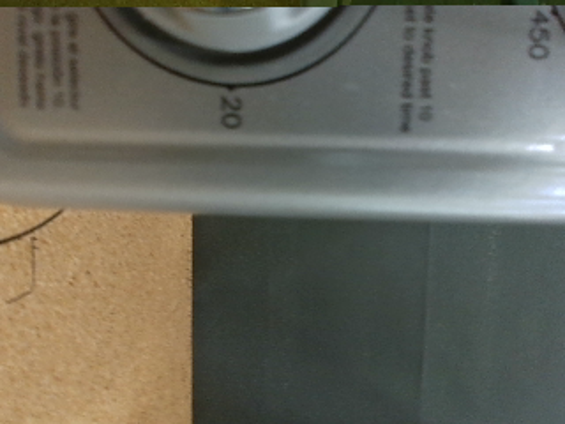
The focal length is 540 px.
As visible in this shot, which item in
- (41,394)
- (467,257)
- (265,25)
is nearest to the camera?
(265,25)

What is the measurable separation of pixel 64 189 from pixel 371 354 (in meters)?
0.400

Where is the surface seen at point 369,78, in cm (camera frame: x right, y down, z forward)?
(1.0, -1.7, 7.2)

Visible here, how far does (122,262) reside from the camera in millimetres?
316

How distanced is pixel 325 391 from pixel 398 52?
0.421m

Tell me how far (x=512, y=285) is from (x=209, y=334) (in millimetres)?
250

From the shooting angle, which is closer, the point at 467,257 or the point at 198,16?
the point at 198,16

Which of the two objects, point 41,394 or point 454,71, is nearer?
point 454,71

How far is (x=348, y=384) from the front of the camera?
1.478ft

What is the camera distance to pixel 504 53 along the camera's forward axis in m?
0.072

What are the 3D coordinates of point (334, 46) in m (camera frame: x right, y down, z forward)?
(0.006, -0.022, 0.072)

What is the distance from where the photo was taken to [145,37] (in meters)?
0.071

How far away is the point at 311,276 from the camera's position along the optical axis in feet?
1.458

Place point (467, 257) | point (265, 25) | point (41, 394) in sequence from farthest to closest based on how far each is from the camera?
point (467, 257) > point (41, 394) > point (265, 25)

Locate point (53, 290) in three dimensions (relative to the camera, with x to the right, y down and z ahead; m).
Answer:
(-0.107, 0.036, 0.246)

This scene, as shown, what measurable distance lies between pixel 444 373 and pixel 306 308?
0.398 ft

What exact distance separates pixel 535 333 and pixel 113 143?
1.377ft

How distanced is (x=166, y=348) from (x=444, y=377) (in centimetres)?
22.0

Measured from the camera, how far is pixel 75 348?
266 mm

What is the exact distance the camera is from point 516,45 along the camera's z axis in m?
0.072

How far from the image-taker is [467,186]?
0.242ft

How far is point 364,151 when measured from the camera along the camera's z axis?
7.3 cm

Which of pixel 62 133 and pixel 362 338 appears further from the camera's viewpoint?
pixel 362 338
